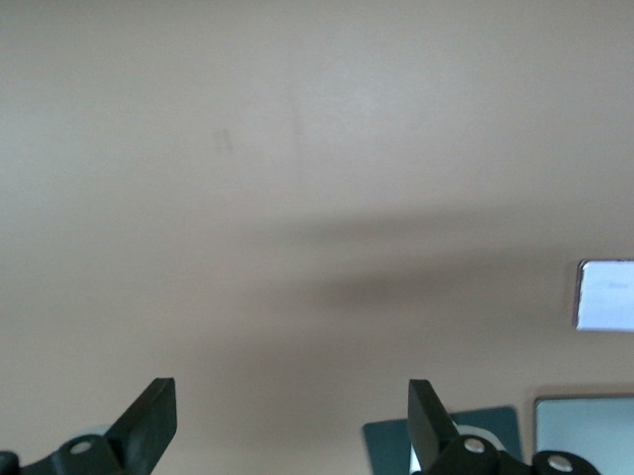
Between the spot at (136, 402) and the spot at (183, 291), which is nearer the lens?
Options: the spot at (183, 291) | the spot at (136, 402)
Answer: the spot at (136, 402)
